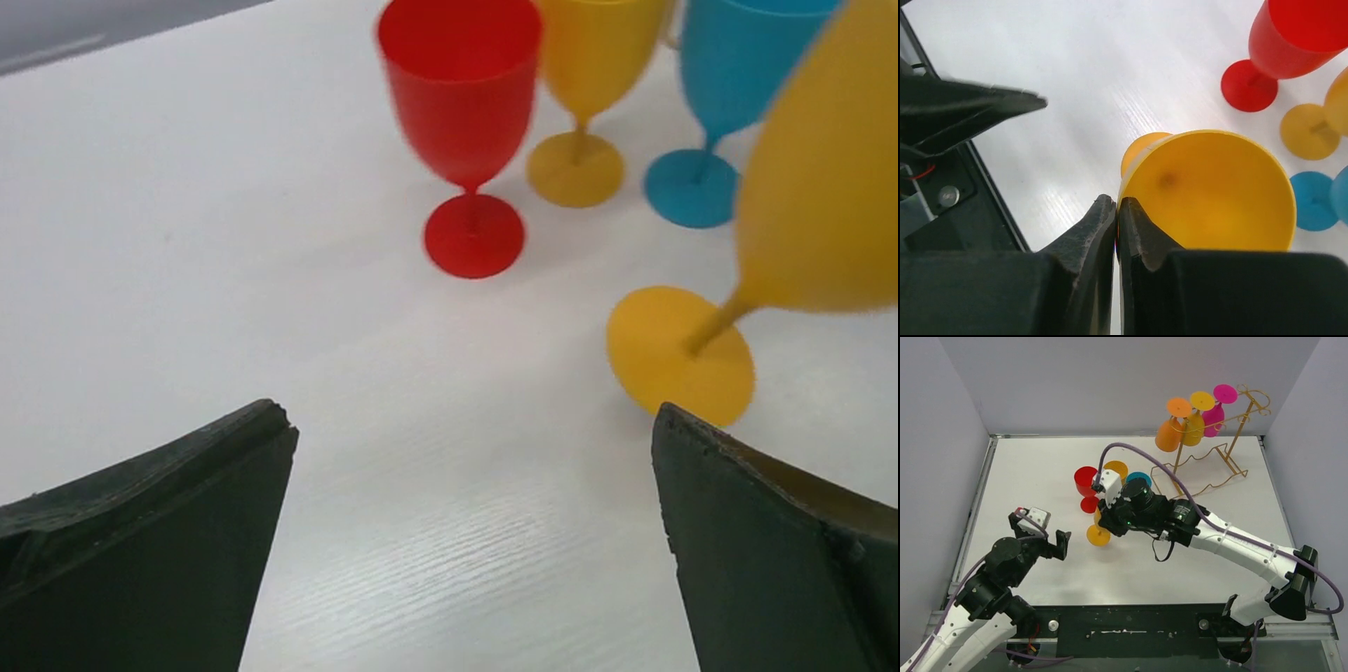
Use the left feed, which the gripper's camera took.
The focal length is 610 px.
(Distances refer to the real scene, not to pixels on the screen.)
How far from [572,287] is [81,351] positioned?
34.1cm

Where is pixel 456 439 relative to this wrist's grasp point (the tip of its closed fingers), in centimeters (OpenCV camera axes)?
(0.0, 4.5, 22.4)

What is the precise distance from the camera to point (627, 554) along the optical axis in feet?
1.09

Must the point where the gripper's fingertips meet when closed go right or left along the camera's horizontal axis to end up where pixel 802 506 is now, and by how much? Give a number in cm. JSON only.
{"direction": "right", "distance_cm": 4.3}

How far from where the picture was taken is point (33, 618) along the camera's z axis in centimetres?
6.9

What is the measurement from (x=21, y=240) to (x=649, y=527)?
50.0 centimetres

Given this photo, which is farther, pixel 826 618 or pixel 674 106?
pixel 674 106

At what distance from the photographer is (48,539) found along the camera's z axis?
7.2cm

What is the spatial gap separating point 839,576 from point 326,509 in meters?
0.33

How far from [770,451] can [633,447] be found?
0.266ft

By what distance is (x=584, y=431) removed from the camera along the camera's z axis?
366 millimetres

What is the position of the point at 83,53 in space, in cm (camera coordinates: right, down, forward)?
(-34.8, -27.0, 60.2)

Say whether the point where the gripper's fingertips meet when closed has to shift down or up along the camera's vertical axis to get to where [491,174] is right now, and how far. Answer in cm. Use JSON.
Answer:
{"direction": "up", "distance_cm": 11.1}

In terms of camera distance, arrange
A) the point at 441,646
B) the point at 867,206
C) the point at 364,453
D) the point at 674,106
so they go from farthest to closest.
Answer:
the point at 674,106 > the point at 364,453 > the point at 441,646 > the point at 867,206

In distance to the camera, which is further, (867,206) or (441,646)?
(441,646)

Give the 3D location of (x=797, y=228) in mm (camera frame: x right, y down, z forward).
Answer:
(97, -30, 163)

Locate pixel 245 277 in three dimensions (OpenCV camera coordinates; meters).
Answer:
(-0.145, -0.042, 0.446)

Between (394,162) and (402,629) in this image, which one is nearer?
(402,629)

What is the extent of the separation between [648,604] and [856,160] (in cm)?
25.8

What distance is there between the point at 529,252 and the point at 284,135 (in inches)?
9.19

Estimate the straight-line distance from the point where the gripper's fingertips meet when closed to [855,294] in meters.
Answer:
0.12

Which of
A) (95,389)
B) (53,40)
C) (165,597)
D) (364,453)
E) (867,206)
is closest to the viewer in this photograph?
(165,597)

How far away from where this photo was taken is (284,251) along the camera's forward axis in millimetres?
453

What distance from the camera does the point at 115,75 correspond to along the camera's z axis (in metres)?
0.57

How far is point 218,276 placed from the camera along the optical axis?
1.473ft

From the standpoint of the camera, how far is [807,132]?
15.2 centimetres

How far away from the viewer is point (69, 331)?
1.447ft
